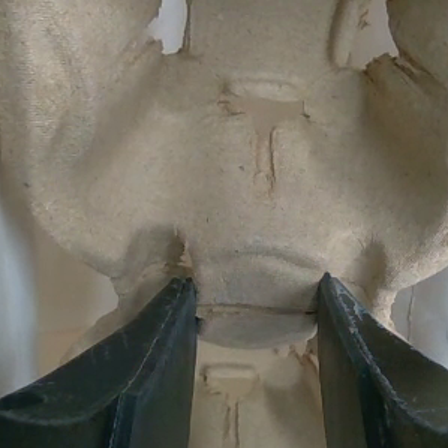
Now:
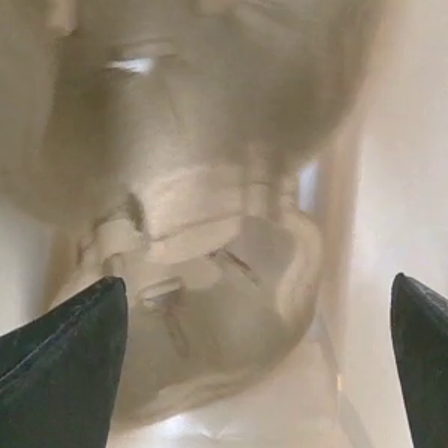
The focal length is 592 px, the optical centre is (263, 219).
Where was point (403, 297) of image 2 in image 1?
on the gripper
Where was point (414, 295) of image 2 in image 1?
on the gripper
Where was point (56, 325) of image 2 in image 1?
on the gripper
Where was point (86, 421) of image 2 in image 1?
on the gripper
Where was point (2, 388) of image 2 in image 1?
on the gripper
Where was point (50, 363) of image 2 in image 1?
on the gripper
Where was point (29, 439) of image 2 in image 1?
on the gripper
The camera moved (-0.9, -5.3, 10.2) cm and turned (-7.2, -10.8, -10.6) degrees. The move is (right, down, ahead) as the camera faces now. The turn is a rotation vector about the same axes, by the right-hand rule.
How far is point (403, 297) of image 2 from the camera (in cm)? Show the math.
In image 1: it moves with the camera, so can't triangulate
Depth ≈ 13.5 cm
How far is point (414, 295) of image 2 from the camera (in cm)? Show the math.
In image 1: it moves with the camera, so can't triangulate
Depth ≈ 12.8 cm
